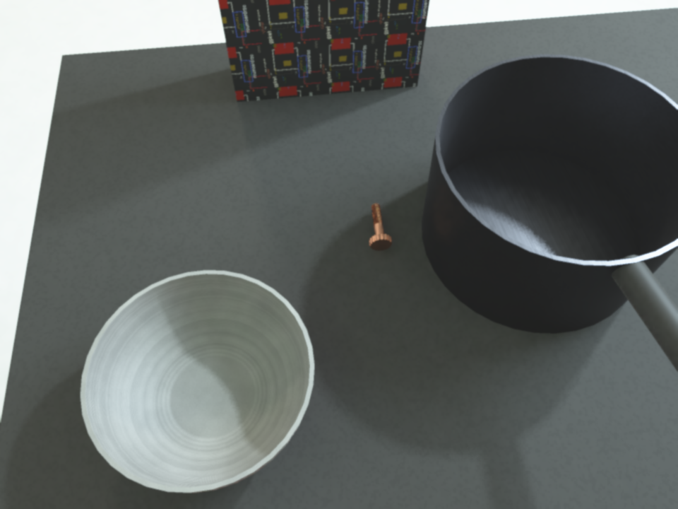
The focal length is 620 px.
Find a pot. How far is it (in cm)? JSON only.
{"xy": [556, 194], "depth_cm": 56.9}
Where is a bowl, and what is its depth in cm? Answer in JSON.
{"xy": [197, 381], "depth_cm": 47.6}
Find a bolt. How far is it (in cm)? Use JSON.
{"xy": [379, 236], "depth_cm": 52.7}
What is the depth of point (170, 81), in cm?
65.0
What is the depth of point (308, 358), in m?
0.430
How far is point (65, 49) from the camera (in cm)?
186.2
